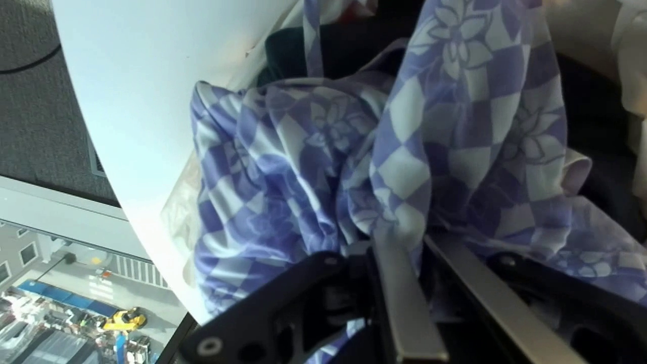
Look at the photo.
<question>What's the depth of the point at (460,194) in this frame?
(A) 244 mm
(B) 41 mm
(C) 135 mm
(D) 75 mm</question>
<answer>(C) 135 mm</answer>
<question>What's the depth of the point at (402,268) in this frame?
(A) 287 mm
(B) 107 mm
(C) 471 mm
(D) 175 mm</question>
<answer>(B) 107 mm</answer>
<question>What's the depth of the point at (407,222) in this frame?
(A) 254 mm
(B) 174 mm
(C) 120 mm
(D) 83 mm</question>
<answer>(C) 120 mm</answer>
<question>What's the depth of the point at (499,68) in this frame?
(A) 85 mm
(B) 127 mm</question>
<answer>(B) 127 mm</answer>
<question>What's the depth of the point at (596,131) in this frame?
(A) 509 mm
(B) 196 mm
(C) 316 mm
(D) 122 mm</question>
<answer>(B) 196 mm</answer>
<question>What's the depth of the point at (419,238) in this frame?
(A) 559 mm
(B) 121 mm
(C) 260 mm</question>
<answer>(B) 121 mm</answer>
